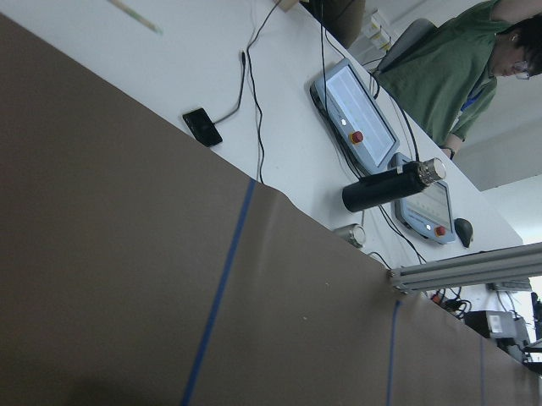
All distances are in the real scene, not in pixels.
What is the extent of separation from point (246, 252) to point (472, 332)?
0.584 metres

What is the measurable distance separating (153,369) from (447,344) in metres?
0.585

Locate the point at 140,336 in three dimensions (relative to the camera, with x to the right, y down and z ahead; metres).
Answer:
(-0.137, 0.138, 0.412)

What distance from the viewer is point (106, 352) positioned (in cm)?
38.7

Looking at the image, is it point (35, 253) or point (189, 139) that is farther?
point (189, 139)

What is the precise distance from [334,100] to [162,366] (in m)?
0.751

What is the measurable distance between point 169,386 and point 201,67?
57.2 centimetres

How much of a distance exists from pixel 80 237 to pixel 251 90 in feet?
1.685

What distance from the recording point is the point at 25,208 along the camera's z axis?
1.276ft

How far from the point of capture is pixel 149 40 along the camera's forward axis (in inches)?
27.57

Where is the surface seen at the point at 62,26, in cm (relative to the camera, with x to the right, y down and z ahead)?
(-31.8, -27.2, 59.7)

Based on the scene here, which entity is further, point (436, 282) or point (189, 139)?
point (436, 282)

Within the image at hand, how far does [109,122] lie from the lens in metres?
0.478

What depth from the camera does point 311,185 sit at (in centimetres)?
83.4

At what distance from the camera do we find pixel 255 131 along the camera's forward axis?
78.8 centimetres

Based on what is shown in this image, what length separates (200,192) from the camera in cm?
52.2

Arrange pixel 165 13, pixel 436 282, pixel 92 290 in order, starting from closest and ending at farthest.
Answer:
pixel 92 290 < pixel 436 282 < pixel 165 13

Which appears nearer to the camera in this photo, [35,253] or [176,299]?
[35,253]

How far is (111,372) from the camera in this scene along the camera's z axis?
1.260ft

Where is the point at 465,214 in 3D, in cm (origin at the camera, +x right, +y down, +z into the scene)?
(60.1, 3.0, 121.6)

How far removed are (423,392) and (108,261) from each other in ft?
1.815

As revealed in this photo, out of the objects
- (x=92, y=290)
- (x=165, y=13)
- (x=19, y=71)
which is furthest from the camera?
(x=165, y=13)

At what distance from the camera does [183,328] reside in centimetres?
44.3
